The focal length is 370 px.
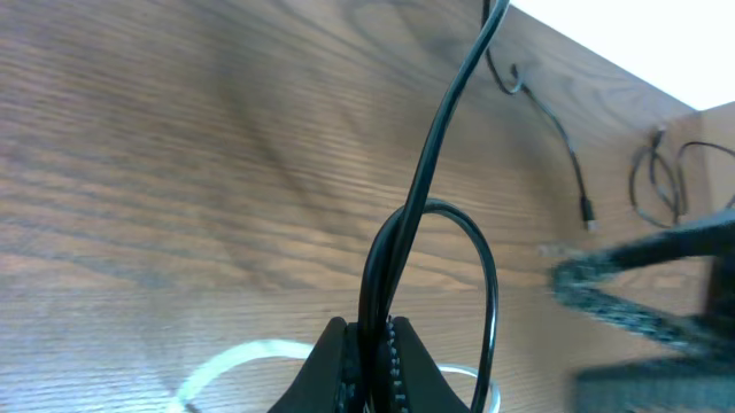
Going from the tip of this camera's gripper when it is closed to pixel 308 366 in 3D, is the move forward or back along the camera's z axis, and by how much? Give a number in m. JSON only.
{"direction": "back", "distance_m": 0.027}

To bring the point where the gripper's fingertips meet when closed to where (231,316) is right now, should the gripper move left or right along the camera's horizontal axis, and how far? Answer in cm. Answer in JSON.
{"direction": "left", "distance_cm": 9.3}

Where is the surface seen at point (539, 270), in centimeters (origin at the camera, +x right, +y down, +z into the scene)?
(19.3, 7.2, 42.4)

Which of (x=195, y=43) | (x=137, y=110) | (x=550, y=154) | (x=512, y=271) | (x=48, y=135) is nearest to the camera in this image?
(x=48, y=135)

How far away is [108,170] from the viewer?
227 mm

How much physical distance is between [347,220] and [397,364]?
239 mm

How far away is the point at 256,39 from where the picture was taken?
288 millimetres

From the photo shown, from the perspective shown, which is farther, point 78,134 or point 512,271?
point 512,271

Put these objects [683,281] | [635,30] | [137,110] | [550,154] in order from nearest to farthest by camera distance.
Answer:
1. [137,110]
2. [550,154]
3. [635,30]
4. [683,281]

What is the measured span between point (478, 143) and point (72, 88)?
34.5cm

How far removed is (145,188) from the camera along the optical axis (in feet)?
0.774

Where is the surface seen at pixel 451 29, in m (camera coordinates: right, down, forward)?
(0.089, -0.193, 0.403)

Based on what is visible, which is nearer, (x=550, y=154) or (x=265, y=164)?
(x=265, y=164)

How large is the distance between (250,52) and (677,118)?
0.780 metres

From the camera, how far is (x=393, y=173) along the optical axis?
1.107 ft

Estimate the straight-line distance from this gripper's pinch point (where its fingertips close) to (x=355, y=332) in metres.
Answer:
0.010

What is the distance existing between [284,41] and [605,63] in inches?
20.54

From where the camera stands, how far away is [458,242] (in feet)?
1.202

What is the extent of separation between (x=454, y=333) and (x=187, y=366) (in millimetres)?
226

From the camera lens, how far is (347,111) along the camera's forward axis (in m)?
0.321

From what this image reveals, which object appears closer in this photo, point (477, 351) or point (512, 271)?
point (477, 351)

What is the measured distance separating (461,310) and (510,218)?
12.2cm

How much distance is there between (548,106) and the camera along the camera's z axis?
18.81 inches

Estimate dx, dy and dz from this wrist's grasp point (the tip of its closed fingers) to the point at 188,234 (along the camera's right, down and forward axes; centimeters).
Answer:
(-11.9, -1.5, 15.0)

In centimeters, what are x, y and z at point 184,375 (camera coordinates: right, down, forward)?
(-11.7, 10.7, 23.3)

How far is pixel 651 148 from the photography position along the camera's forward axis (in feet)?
2.020

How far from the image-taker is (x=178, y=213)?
9.61 inches
